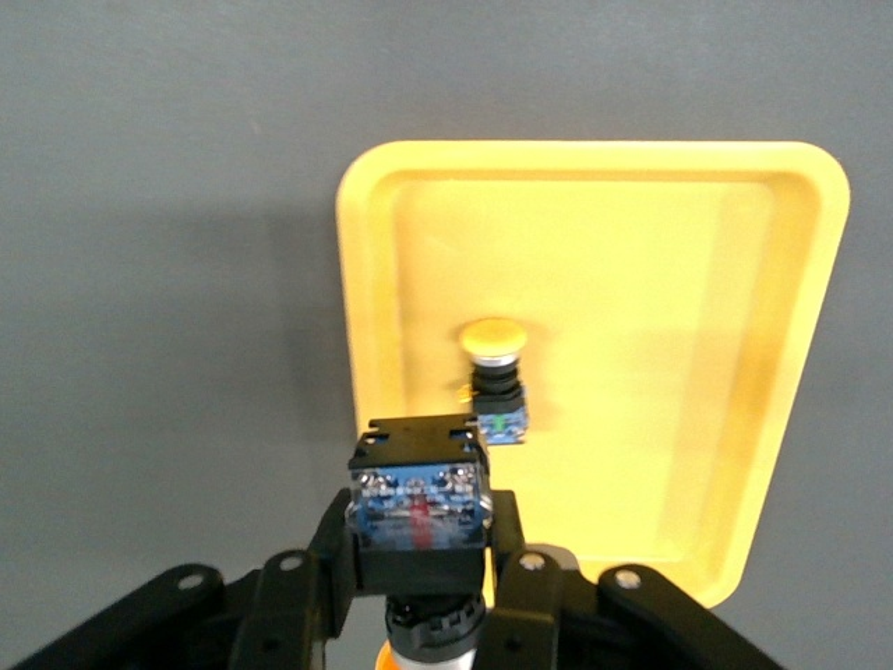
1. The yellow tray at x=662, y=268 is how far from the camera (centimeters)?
32.0 centimeters
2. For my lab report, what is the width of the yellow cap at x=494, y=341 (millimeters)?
38 millimeters
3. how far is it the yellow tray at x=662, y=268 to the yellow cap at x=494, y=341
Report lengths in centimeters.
10.9 centimeters
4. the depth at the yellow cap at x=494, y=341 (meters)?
0.316 meters
